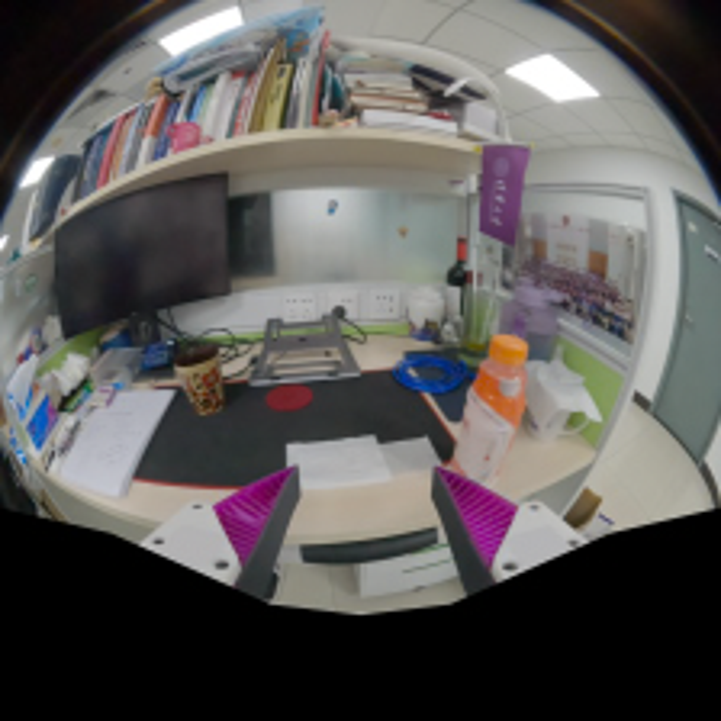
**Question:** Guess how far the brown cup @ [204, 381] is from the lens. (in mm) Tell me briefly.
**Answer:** Estimated at 409 millimetres.

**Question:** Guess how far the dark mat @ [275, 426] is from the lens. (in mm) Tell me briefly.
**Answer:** Estimated at 427 millimetres.

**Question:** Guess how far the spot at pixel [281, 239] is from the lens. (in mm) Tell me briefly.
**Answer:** Estimated at 668 millimetres.

